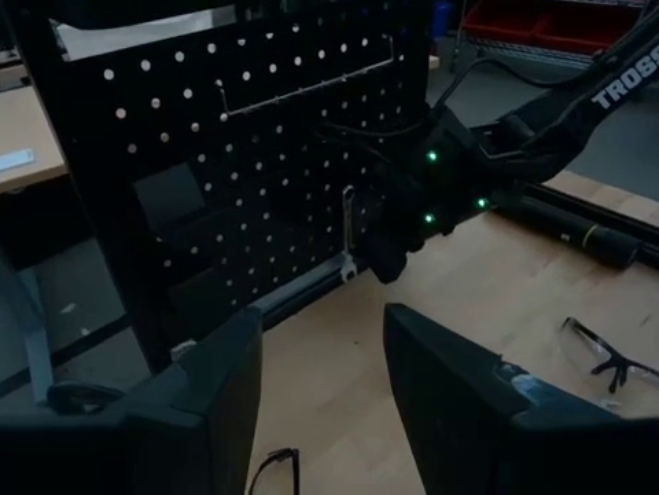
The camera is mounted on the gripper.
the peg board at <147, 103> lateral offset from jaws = left: 12.9 centimeters
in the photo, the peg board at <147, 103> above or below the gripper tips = above
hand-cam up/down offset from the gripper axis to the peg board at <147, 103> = up: 4.5 centimeters
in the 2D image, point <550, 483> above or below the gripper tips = below
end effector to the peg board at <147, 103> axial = 30.8 centimeters
